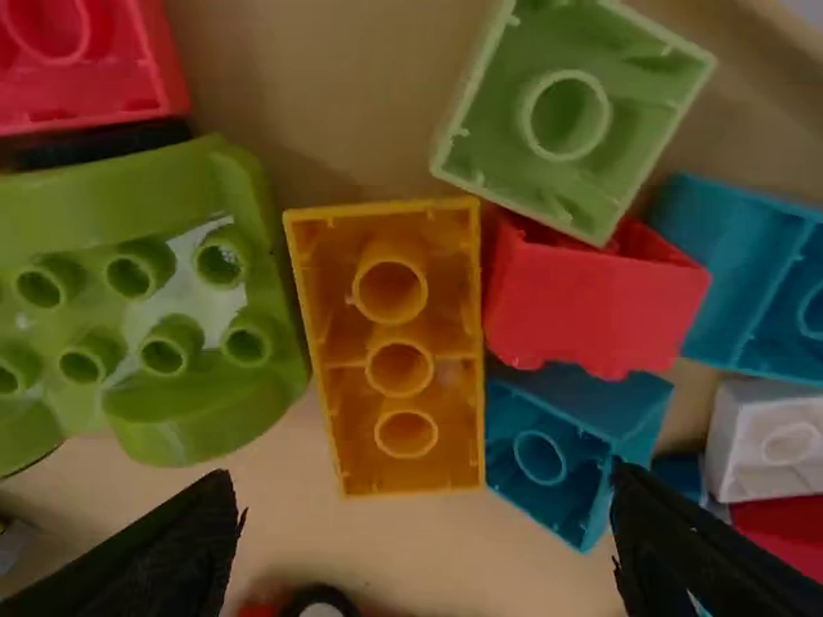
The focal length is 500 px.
Someone directly in front of the camera, looking back at it, wants to face the teal block at (547,438). Should they turn right or left?
left

If a spotlight sweeping sideways lit the teal block at (547,438) first and then the orange-yellow block at (400,348), which way was it moving, right or left?
left

To drag a cursor across this photo from the orange-yellow block at (400,348) to the light green block at (572,116), which way would you move the mouse, left or right?
right

